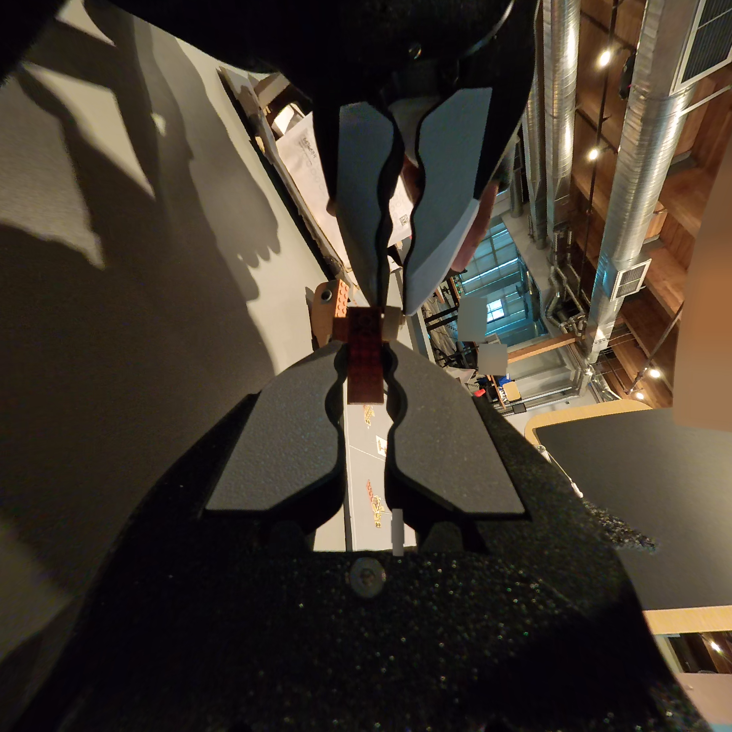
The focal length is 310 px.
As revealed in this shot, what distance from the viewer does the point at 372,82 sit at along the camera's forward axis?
133 mm

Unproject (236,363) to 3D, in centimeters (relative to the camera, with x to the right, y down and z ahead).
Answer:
(-8.2, -0.2, 19.4)

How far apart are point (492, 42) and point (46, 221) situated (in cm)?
19.2

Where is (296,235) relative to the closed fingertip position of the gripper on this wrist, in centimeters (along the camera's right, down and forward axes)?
(-7.6, -13.1, 18.9)

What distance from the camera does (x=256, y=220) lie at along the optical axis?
0.27 metres

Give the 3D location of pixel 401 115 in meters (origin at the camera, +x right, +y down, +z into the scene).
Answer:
(0.017, -0.122, 0.149)

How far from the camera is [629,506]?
501mm

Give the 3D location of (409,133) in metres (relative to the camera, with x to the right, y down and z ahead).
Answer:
(0.022, -0.118, 0.156)

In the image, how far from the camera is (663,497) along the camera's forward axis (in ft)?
1.64

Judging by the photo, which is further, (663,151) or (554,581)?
(663,151)

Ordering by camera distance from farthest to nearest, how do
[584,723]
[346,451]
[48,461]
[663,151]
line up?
[663,151] → [346,451] → [48,461] → [584,723]

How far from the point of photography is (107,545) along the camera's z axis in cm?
11.0

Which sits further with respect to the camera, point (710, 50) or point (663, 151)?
point (663, 151)

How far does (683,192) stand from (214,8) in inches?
188.04

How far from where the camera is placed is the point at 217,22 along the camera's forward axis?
17.1 centimetres

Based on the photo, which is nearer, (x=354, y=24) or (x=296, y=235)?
(x=354, y=24)

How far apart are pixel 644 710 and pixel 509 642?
16 millimetres

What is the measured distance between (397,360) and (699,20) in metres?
3.21

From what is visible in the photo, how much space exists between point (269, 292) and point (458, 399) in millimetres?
204

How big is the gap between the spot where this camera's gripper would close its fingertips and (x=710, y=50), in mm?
3383

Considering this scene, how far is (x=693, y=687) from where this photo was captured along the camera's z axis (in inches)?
181.63

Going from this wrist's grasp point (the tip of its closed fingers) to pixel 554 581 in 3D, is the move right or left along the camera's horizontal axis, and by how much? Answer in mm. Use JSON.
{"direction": "right", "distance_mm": 33}

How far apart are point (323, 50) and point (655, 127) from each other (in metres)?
3.63

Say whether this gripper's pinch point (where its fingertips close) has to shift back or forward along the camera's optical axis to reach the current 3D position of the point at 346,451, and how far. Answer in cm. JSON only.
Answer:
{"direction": "forward", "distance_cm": 12.4}

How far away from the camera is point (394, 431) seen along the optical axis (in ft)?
0.27

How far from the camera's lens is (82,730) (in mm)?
36

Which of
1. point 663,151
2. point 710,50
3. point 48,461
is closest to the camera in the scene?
point 48,461
